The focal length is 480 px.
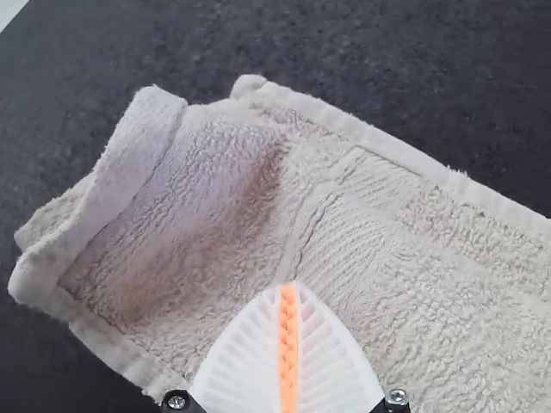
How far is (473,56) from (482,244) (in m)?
0.09

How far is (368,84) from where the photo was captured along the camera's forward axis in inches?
7.38

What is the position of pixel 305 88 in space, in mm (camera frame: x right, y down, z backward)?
(10, -55, -197)

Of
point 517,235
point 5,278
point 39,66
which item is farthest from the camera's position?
point 39,66

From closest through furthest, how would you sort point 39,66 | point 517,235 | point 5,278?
point 517,235
point 5,278
point 39,66

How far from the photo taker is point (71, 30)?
0.29 metres

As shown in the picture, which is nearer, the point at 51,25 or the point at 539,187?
the point at 539,187

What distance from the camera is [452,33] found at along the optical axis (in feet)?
0.61

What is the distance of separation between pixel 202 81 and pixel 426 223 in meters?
0.13

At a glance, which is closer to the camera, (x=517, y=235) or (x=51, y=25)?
(x=517, y=235)

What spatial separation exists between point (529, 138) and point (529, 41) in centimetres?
5.4

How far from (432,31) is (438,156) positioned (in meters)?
0.07

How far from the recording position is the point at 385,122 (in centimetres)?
17.7

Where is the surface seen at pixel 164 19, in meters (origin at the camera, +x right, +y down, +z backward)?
(-0.071, -0.120, -0.256)

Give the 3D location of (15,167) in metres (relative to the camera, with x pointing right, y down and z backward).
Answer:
(-0.164, -0.030, -0.247)

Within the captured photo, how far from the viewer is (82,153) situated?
0.753ft

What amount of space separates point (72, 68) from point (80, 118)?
54 millimetres

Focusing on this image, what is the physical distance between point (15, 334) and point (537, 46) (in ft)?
0.94

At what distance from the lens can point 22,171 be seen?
9.53 inches

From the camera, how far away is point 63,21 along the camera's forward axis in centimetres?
30.9

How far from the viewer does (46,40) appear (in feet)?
1.00

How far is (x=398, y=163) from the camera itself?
16.5 centimetres

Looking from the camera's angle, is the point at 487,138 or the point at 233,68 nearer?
the point at 487,138
